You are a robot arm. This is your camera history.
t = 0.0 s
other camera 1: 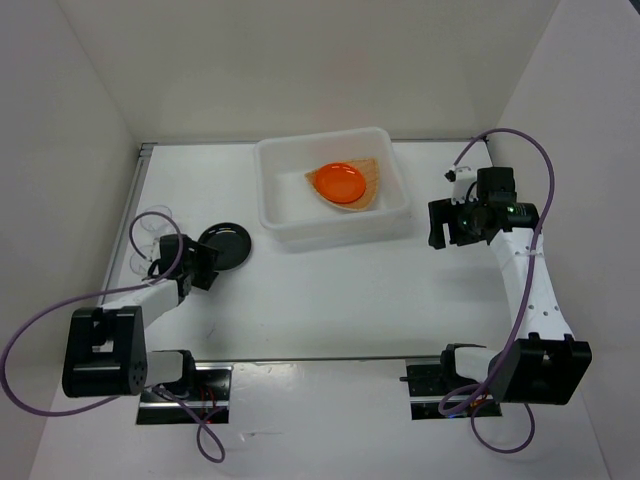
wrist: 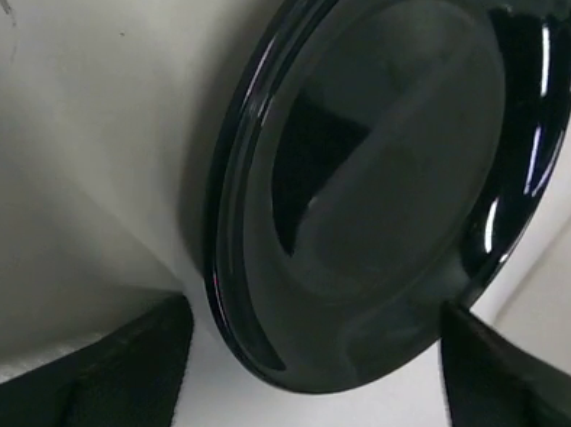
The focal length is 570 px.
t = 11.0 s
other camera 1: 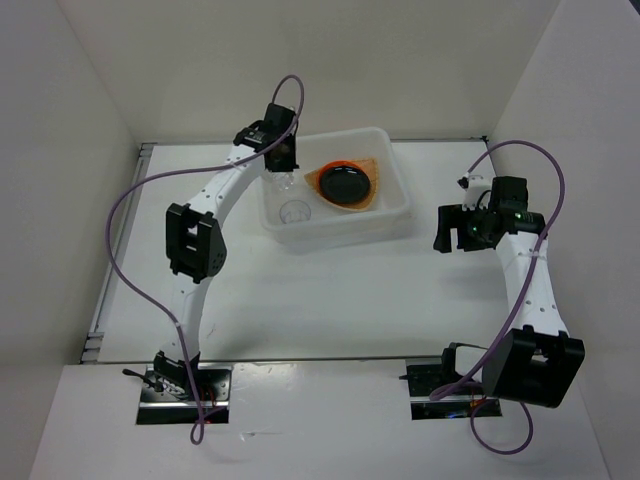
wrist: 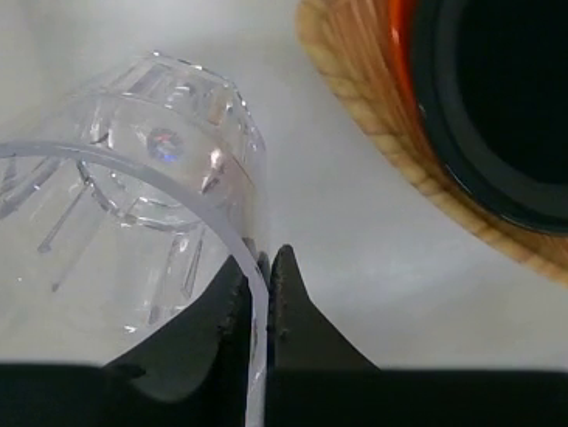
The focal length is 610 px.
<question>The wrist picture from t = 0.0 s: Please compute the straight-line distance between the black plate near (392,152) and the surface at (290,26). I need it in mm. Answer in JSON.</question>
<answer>{"result_mm": 55}</answer>
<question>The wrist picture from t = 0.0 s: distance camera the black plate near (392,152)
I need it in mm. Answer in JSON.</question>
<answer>{"result_mm": 162}</answer>
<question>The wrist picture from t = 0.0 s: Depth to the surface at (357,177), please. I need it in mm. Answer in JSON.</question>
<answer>{"result_mm": 157}</answer>
